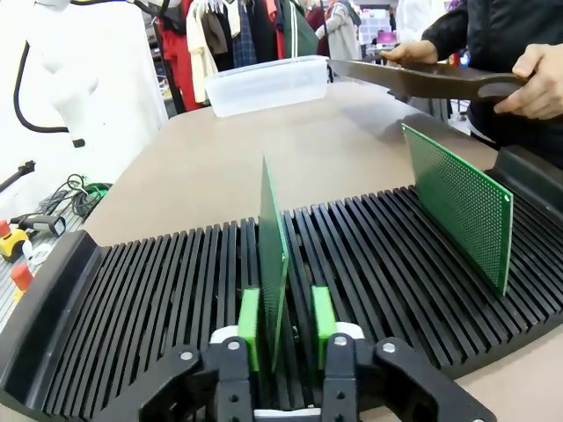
pixel (181, 134)/the rack at (176, 298) closer to camera = the rack at (176, 298)
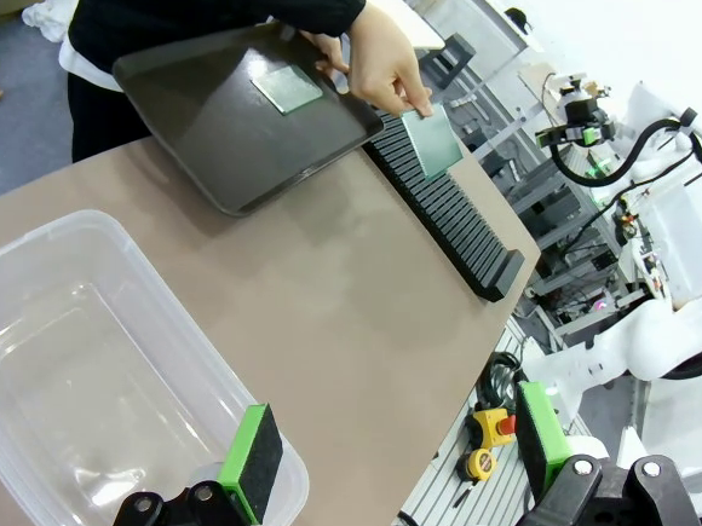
pixel (645, 70)/pixel (288, 409) closer to camera = pixel (288, 409)
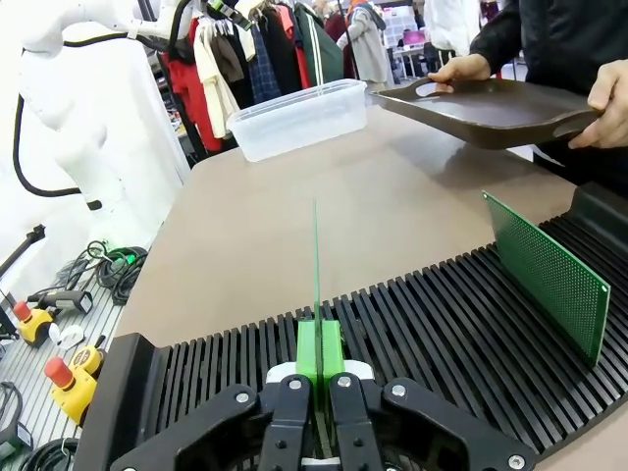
pixel (474, 390)/pixel (378, 81) closer to camera = pixel (474, 390)
